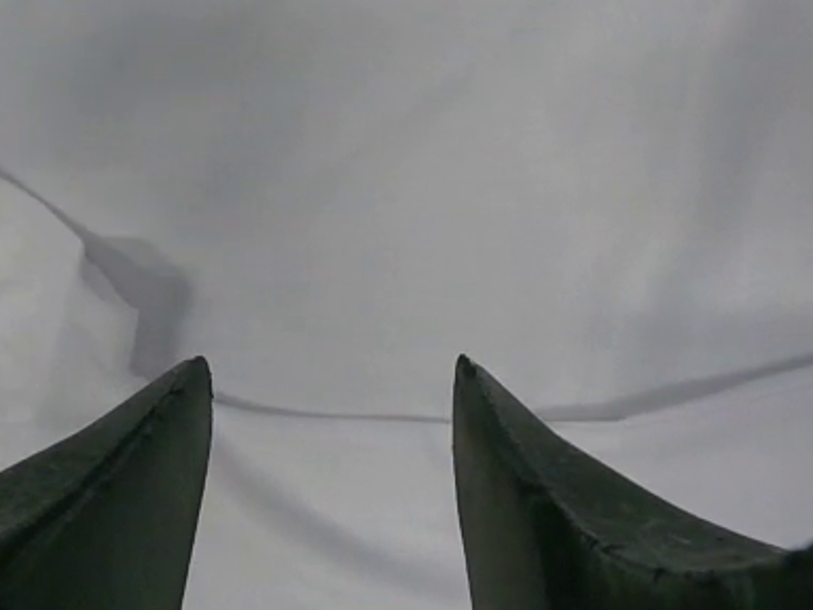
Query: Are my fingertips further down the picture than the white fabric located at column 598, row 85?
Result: Yes
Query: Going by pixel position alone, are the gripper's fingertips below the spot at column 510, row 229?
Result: Yes
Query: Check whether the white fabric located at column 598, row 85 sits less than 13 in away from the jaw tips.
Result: Yes
